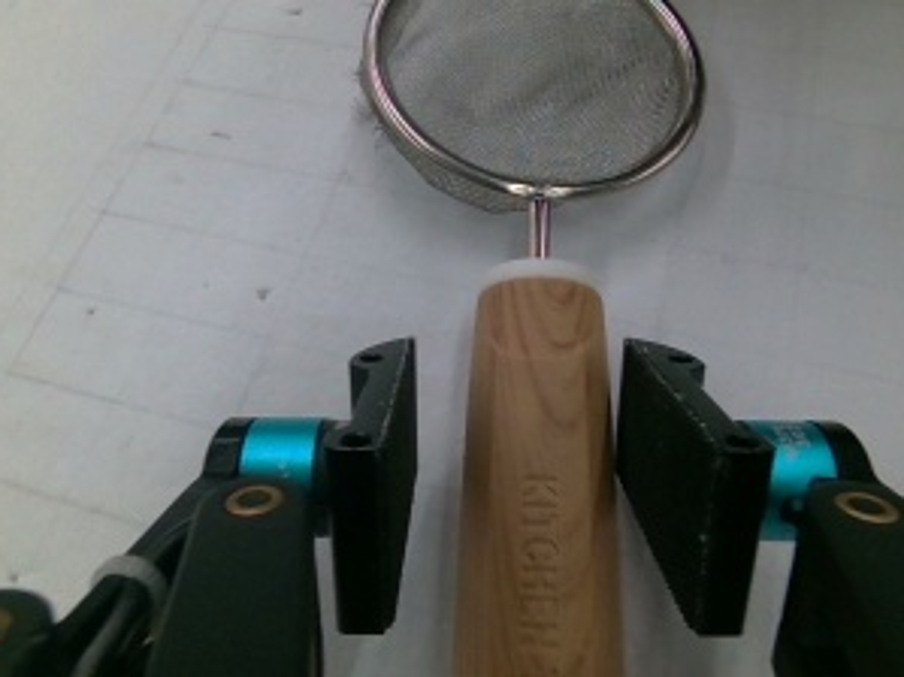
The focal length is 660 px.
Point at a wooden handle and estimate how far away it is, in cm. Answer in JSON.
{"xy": [539, 584], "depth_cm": 7.8}
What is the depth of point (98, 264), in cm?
13.7
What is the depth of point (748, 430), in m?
0.07
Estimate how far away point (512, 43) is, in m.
0.15
